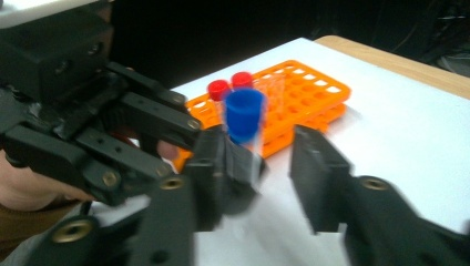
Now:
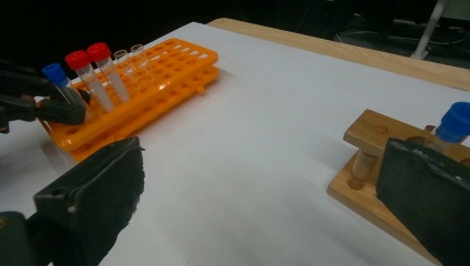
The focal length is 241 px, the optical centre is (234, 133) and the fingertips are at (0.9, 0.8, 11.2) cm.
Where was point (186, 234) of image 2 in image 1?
out of view
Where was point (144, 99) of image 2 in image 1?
[269, 134]
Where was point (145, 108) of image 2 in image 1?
[264, 142]
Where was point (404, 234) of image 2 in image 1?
out of view
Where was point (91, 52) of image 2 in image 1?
[236, 83]
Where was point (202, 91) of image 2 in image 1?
[324, 129]
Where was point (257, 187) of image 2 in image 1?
out of view
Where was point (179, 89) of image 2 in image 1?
[301, 125]
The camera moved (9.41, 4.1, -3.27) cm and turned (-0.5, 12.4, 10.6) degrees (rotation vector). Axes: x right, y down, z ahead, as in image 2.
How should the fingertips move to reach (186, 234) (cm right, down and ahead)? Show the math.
Same point in image 1: out of view, so can't triangulate
Depth by eye ≈ 22.2 cm
Right of the camera = (x - centre x) × depth / focal length = (186 - 234) × 22.2 / 241 = -4.4 cm
Down from the camera = (y - centre y) × depth / focal length = (234 - 133) × 22.2 / 241 = 9.3 cm
Offset = (right, down, depth) - fingertips = (-4.4, 9.3, 22.2) - (0.9, 0.8, 11.2) = (-5.3, 8.5, 11.0) cm
Between the fingers? no
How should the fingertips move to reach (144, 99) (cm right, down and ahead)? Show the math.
Same point in image 1: (269, 134)
Lens distortion: small
Corrected for the turn = (269, 134) rotated by (0.5, -12.4, -10.6) degrees = (216, 130)
Disparity in x = 216 - 144 = 72 px
Pixels from centre = 216 - 234 = -18 px
Depth = (focal length × move right - pixels from centre × move ahead) / disparity = (241 × 9.41 - (-18) × (-3.27)) / 72 = (2267.81 - 58.86) / 72 = 2208.95 / 72 = 30.7 cm
Right of the camera = (x - centre x) × depth / focal length = (144 - 234) × 30.7 / 241 = -11.5 cm
Down from the camera = (y - centre y) × depth / focal length = (99 - 133) × 30.7 / 241 = -4.3 cm
Offset = (right, down, depth) - fingertips = (-11.5, -4.3, 30.7) - (0.9, 0.8, 11.2) = (-12.4, -5.1, 19.5) cm
Between the fingers? no
